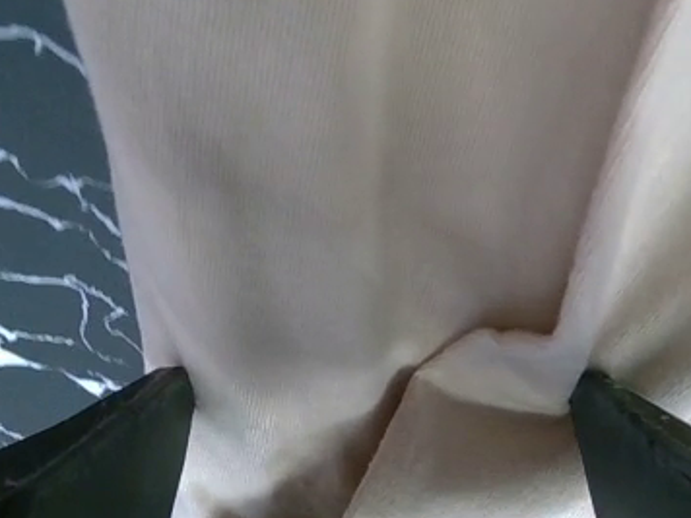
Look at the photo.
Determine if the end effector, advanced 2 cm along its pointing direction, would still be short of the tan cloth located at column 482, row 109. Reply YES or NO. NO
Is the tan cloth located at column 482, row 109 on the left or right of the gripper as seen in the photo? Right, I think.
